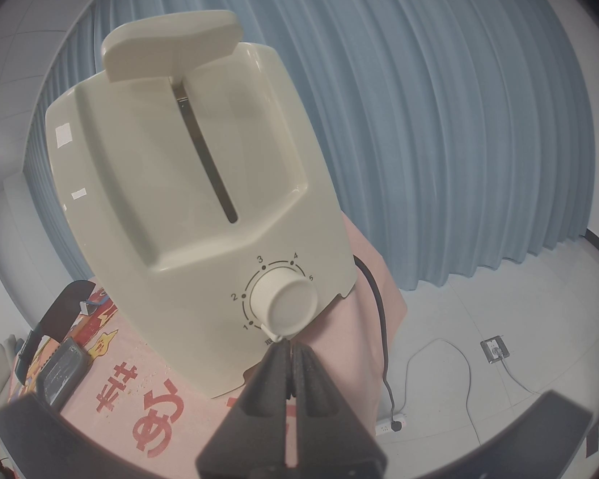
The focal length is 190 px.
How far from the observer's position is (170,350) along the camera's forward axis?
0.061 m

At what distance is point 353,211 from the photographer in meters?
0.859

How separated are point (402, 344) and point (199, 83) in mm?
1025

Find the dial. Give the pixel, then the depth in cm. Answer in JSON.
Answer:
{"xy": [281, 304], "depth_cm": 7.4}

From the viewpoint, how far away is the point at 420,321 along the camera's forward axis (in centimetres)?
80.2

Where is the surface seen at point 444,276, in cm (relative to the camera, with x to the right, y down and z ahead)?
(82.0, 20.1, 89.0)

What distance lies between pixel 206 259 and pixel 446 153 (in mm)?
930

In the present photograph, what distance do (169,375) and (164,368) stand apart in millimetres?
11

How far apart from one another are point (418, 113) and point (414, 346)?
39.70 inches

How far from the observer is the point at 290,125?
0.083 meters

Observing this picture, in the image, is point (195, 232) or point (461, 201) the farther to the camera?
point (461, 201)

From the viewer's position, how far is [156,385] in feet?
0.290

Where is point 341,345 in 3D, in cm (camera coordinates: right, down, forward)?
(2.4, 5.9, 9.5)

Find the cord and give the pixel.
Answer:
[380,317]

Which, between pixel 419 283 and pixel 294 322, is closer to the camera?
pixel 294 322

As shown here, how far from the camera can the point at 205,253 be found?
0.221 ft

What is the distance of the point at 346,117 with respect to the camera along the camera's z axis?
0.656m

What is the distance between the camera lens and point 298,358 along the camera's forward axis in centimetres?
7.2
